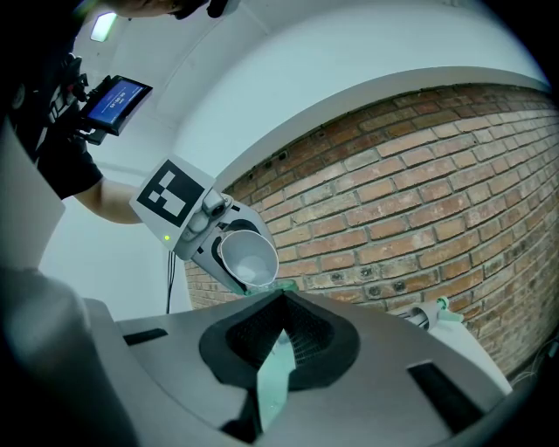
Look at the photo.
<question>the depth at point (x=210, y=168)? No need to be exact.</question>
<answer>About 0.59 m.</answer>
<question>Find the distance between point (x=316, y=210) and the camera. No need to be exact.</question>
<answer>About 0.44 m.</answer>
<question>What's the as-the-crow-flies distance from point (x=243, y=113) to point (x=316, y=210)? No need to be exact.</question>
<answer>About 0.57 m.</answer>
